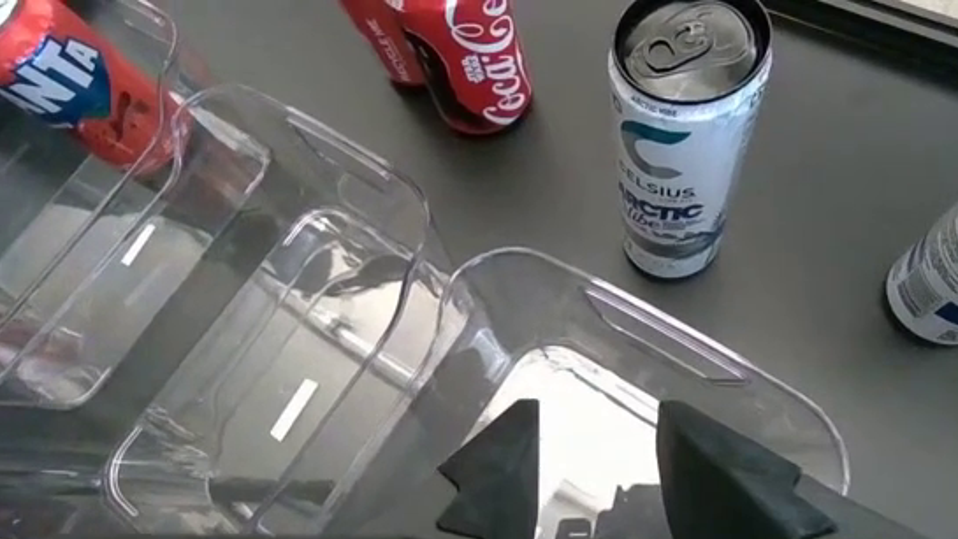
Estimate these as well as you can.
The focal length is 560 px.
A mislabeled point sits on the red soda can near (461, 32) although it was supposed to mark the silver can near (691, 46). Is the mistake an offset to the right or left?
Left.
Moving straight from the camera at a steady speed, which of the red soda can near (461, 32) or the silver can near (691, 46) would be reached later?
The red soda can.
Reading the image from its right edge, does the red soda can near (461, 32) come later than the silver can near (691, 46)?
Yes.
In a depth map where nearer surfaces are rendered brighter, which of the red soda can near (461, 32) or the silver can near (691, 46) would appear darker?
The red soda can.
